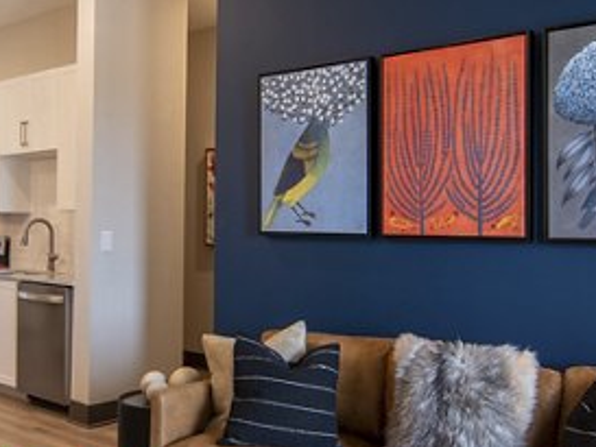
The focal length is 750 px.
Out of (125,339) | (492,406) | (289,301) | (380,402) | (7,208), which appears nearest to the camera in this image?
(492,406)

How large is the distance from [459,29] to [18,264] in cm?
448

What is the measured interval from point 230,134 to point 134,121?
1.17 m

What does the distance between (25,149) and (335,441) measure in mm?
3819

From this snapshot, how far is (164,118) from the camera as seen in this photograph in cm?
522

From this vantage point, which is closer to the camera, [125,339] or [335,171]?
[335,171]

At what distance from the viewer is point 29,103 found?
5587 millimetres

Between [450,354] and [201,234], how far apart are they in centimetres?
417

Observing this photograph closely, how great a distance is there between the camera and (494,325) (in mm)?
3155

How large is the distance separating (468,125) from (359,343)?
1021 millimetres

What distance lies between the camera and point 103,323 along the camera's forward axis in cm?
482

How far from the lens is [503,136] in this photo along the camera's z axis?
10.1 ft

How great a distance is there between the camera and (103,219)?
15.7 feet

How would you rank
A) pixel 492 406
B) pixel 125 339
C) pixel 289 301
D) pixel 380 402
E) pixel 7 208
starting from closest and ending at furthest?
pixel 492 406, pixel 380 402, pixel 289 301, pixel 125 339, pixel 7 208

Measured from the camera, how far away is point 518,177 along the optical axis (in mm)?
3051

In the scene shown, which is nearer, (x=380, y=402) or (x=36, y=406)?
(x=380, y=402)

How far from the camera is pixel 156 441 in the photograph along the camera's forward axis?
120 inches

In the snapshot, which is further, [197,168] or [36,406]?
[197,168]

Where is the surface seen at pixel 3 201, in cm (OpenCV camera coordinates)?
(-242, -18, 597)

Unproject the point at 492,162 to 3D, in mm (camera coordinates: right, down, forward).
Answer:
(776, -248, 3117)

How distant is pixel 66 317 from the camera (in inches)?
194

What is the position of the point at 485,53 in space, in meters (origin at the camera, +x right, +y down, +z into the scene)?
(0.76, -0.70, 3.14)

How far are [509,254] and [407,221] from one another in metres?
0.47
